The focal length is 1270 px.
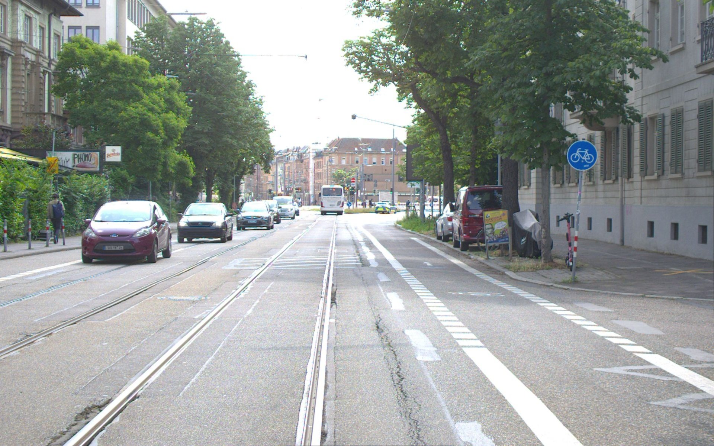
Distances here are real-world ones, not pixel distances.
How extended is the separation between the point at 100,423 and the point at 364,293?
11732mm

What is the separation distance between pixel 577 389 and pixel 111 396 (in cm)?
371

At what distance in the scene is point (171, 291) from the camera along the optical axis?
20526mm

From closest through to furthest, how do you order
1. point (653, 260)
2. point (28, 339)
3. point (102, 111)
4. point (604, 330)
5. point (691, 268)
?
point (28, 339)
point (604, 330)
point (691, 268)
point (653, 260)
point (102, 111)

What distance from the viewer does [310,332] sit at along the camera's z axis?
47.5 ft

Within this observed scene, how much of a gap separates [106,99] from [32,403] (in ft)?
203

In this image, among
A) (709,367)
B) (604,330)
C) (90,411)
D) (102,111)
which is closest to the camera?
(90,411)

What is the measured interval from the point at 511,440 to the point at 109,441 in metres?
2.52

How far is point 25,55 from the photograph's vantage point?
65853 mm

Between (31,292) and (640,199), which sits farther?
(640,199)

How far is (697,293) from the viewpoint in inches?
898

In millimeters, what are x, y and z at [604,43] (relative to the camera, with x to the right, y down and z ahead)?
(5370, -3738, 27435)

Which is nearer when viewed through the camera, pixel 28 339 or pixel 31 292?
pixel 28 339

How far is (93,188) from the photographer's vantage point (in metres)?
53.2

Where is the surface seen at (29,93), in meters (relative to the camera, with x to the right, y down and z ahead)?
(-17.05, -6.55, 66.94)

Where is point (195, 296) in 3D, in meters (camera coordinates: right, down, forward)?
(-2.46, 1.19, 19.70)

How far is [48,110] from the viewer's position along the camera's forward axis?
7095cm

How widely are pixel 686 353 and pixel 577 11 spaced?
1659 cm

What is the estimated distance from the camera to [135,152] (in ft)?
204

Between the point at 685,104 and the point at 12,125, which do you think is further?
the point at 12,125

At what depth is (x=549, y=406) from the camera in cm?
945

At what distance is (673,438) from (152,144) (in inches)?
2538

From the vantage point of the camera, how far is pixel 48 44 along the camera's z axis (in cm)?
7113
